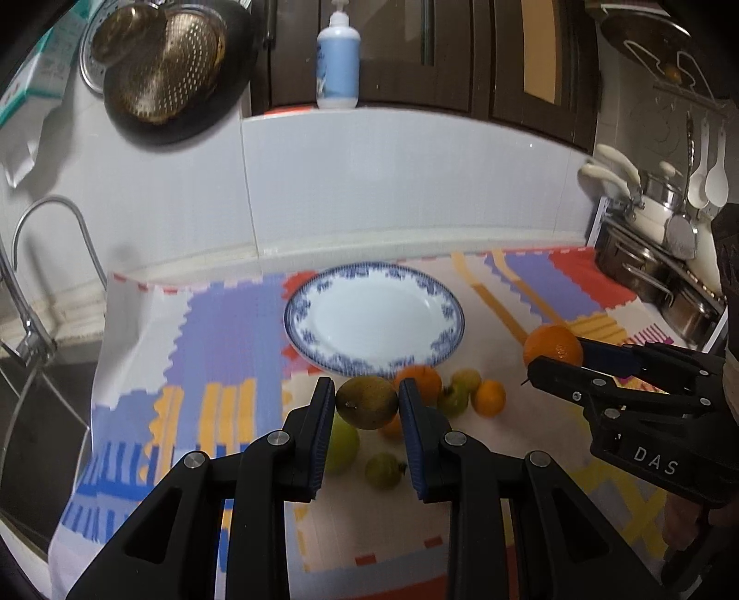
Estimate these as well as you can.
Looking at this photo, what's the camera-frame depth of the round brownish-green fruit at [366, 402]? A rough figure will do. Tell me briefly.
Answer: Looks like 11 cm.
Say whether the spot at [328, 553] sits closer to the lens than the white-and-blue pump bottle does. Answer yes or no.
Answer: Yes.
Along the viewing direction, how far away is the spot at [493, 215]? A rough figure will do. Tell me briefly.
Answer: The camera is 46 cm from the spot at [493, 215].
